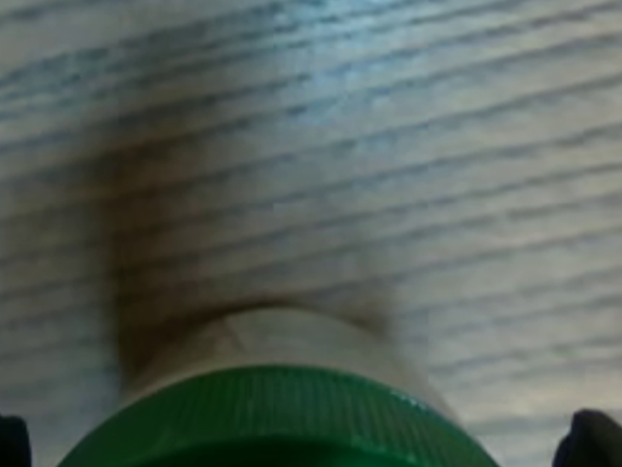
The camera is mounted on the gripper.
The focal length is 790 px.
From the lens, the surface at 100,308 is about 16.3 cm away.
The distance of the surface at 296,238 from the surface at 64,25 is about 6.4 cm.
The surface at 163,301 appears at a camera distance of 16.4 cm.
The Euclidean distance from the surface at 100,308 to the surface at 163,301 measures 1.3 cm.
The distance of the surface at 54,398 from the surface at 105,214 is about 4.1 cm.
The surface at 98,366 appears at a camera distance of 16.5 cm.
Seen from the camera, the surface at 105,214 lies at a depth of 15.9 cm.
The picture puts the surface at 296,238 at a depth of 16.5 cm.
